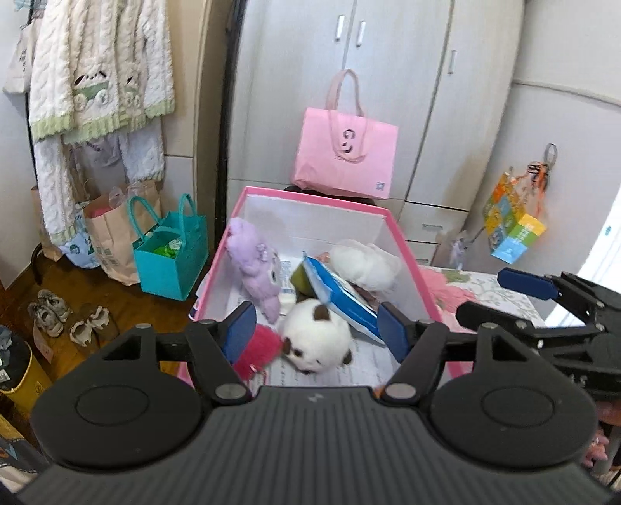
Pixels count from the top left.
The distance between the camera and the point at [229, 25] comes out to ninety-one centimetres.
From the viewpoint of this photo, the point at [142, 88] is seventy-five centimetres away.
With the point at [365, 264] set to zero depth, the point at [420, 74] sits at fifty-four centimetres.
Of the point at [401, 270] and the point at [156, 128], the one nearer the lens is the point at [401, 270].
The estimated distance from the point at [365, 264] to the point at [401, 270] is five centimetres.
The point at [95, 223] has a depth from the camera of seventy-eight centimetres.
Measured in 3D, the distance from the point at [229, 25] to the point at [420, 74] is seventy-eight centimetres.
